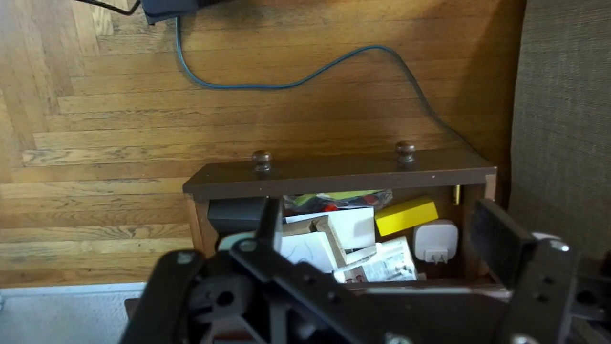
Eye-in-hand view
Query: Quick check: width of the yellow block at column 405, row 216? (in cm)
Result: Probably around 3.7 centimetres.
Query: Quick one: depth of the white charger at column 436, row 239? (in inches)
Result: The white charger at column 436, row 239 sits about 19.4 inches away.
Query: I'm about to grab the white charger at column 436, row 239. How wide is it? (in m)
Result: 0.062 metres wide.
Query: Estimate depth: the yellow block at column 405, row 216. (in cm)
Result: The depth is 47.7 centimetres.
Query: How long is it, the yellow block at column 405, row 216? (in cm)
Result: About 8.2 centimetres, I think.
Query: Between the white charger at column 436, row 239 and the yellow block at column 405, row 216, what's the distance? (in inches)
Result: It's about 2.4 inches.
